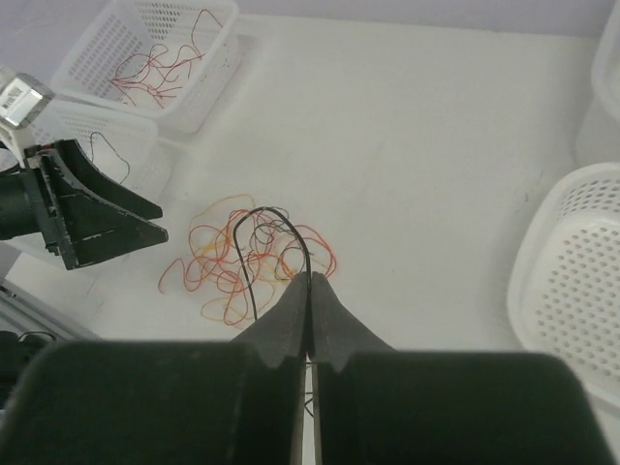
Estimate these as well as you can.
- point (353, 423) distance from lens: 3.4 centimeters
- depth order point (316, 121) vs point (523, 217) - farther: Point (316, 121)
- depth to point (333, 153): 61.8 centimeters
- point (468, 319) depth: 46.5 centimeters
